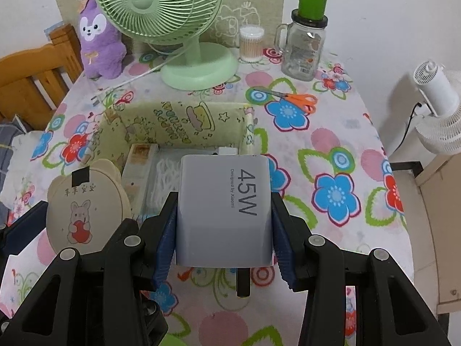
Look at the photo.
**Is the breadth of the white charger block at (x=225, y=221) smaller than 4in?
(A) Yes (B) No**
(A)

